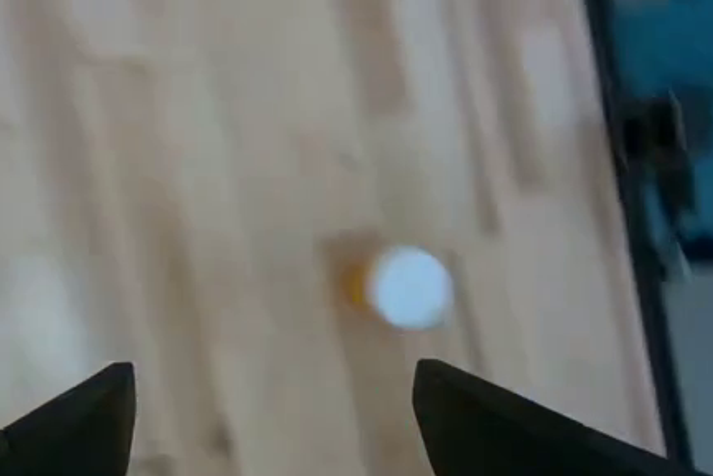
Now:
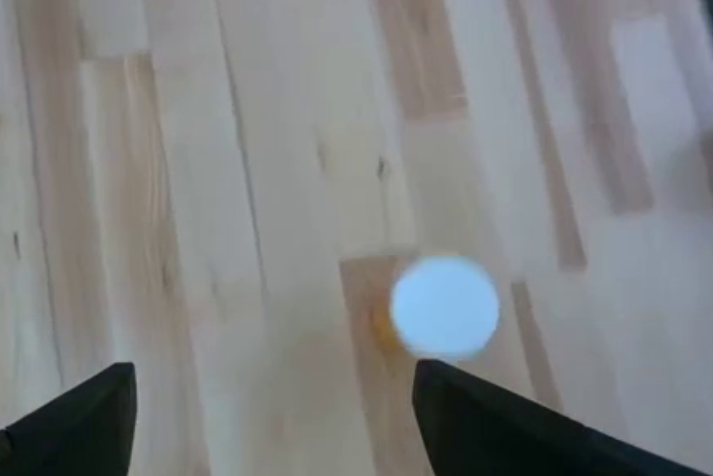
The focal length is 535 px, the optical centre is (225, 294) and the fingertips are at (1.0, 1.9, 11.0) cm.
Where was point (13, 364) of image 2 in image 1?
[49, 344]
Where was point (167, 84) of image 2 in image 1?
[161, 87]
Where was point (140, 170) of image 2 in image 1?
[144, 169]
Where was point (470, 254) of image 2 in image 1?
[419, 233]
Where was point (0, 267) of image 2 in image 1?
[24, 262]
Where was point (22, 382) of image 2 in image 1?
[59, 359]
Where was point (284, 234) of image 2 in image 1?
[270, 220]
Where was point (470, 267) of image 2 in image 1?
[428, 257]
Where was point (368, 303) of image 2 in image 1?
[341, 274]
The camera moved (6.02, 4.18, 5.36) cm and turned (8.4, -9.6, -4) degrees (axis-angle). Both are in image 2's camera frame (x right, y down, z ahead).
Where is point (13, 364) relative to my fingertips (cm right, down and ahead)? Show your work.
In image 1: (49, 344)
Lens distortion: small
Without the rotation = (49, 344) rotated by (-8.4, 9.6, 4) degrees = (136, 412)
Shift in x = 136 - 13 = 123 px
Pixels from centre = 136 - 225 = -89 px
Depth = (focal length * move right - pixels from centre * move ahead) / shift = (535 * 6.02 - (-89) * 5.36) / 123 = (3220.7 - (-477.04)) / 123 = 3697.74 / 123 = 30.1 cm
Right of the camera = (x - centre x) * depth / focal length = (13 - 225) * 30.1 / 535 = -11.9 cm
Down from the camera = (y - centre y) * depth / focal length = (364 - 294) * 30.1 / 535 = 3.9 cm
Offset = (right, down, depth) - fingertips = (-11.9, 3.9, 30.1) - (1.0, 1.9, 11.0) = (-12.9, 2.0, 19.1) cm
Between the fingers? no
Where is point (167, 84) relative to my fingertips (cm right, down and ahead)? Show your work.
In image 1: (161, 87)
Lens distortion: small
Without the rotation = (161, 87) rotated by (-8.4, 9.6, 4) degrees = (263, 173)
Shift in x = 263 - 167 = 96 px
Pixels from centre = 263 - 225 = 38 px
Depth = (focal length * move right - pixels from centre * move ahead) / shift = (535 * 6.02 - 38 * 5.36) / 96 = (3220.7 - 203.68) / 96 = 3017.02 / 96 = 31.4 cm
Right of the camera = (x - centre x) * depth / focal length = (167 - 225) * 31.4 / 535 = -3.4 cm
Down from the camera = (y - centre y) * depth / focal length = (84 - 294) * 31.4 / 535 = -12.3 cm
Offset = (right, down, depth) - fingertips = (-3.4, -12.3, 31.4) - (1.0, 1.9, 11.0) = (-4.4, -14.2, 20.4) cm
Between the fingers? no
